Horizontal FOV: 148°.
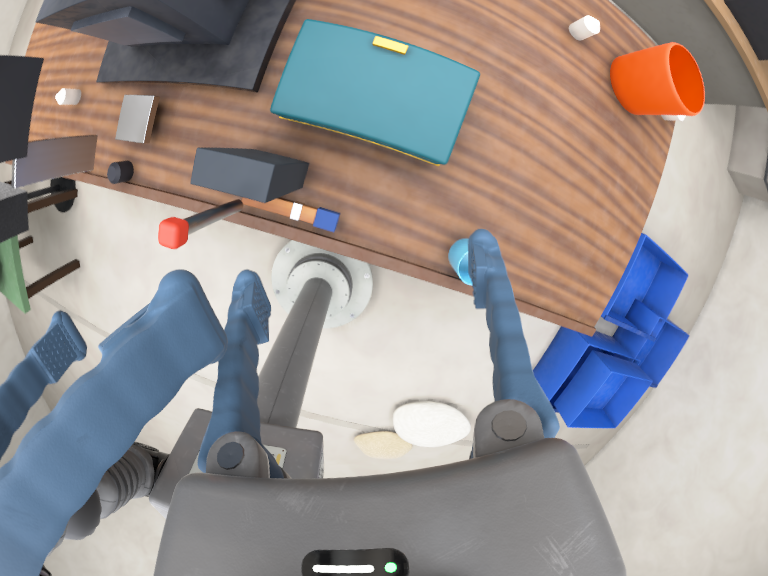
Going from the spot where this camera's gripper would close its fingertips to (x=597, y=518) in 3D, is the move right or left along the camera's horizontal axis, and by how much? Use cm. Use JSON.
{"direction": "right", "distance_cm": 5.1}

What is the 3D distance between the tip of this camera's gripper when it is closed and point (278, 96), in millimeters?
449

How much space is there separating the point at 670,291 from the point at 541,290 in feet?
5.75

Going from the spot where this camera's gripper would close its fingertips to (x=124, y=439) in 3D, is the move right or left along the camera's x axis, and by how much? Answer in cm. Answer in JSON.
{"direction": "left", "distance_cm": 5.8}

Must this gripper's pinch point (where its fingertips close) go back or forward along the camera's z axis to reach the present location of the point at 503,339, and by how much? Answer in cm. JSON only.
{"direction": "back", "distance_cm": 8.0}

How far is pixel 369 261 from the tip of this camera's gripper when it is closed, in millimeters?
508

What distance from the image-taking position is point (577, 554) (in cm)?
2.8

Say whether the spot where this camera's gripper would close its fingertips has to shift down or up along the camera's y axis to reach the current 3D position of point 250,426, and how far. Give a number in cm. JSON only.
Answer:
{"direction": "down", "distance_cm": 5.9}

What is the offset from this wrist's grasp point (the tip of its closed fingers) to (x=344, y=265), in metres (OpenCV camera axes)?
(-0.184, -0.101, 1.286)

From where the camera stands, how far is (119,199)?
127.9cm

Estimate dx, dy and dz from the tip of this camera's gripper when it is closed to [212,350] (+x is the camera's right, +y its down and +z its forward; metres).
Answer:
(-0.044, 0.031, -0.092)

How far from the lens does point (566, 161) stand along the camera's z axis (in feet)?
1.96

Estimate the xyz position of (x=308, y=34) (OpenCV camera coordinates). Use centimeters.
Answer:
(-13.4, -45.0, 37.9)

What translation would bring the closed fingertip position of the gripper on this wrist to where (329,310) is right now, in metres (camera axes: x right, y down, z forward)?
(-0.262, 0.123, 1.294)

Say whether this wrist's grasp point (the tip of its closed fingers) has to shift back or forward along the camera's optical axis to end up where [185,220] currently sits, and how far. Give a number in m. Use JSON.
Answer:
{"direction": "forward", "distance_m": 0.113}

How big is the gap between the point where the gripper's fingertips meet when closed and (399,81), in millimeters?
429

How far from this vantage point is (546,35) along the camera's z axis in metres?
0.46

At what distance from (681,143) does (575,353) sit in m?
1.79

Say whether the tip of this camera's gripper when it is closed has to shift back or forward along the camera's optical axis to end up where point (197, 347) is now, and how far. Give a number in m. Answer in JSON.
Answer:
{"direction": "back", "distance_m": 0.098}

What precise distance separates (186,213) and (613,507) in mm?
4710
